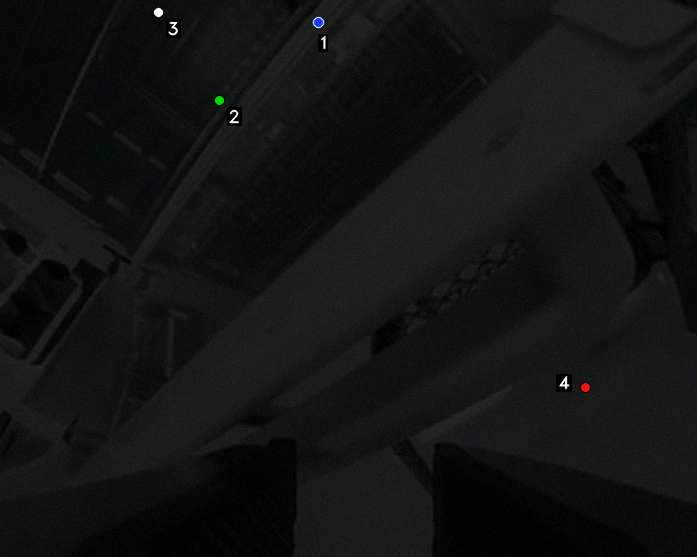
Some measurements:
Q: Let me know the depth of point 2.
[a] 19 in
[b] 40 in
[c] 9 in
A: [a] 19 in
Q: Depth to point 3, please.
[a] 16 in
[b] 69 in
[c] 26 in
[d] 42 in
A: [a] 16 in
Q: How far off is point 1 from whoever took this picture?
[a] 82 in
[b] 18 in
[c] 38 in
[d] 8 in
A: [d] 8 in
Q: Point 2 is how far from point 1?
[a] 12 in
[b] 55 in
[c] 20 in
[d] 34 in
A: [a] 12 in
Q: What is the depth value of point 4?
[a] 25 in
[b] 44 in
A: [a] 25 in
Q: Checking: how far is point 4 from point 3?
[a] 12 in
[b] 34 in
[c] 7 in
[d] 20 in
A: [b] 34 in
